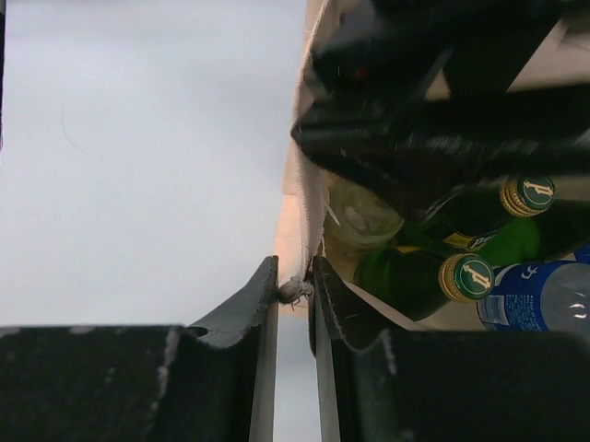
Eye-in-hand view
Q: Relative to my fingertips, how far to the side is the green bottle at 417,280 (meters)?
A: Maybe 0.079 m right.
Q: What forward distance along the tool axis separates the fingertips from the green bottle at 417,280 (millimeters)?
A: About 39 mm, forward only.
